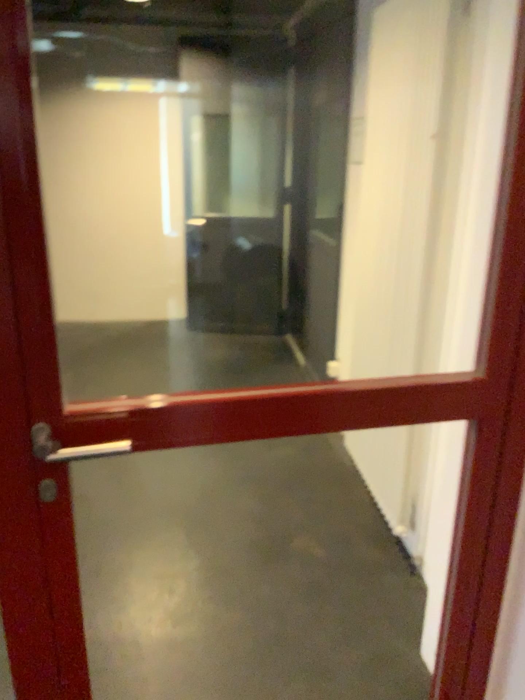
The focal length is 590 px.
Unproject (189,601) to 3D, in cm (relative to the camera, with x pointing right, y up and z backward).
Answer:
(-26, -94, -213)

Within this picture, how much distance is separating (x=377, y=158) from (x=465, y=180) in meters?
0.49

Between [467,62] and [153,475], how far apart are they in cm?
227

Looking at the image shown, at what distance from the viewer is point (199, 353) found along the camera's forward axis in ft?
16.0

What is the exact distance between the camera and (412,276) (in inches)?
87.8

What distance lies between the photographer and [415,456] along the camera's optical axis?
2256 mm

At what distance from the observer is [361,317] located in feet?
8.02

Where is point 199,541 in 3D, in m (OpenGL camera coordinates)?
(-0.26, -0.83, -2.47)

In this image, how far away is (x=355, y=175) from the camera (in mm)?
2398

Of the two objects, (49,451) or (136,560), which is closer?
(49,451)

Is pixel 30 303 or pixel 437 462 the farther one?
pixel 437 462

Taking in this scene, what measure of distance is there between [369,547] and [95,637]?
1120 mm

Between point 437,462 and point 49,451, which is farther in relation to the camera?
point 437,462

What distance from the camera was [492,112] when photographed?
161 centimetres

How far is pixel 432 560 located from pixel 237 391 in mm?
1180

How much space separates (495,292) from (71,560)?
1016 mm

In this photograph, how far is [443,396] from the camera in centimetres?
120

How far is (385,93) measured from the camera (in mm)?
2166

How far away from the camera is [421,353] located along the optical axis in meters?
2.15

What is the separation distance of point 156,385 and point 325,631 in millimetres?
2325

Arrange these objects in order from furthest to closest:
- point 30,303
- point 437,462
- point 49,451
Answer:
point 437,462 > point 49,451 > point 30,303

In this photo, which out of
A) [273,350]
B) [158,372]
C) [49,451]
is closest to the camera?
[49,451]

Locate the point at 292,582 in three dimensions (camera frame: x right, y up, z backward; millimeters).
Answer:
(119, -913, -2246)
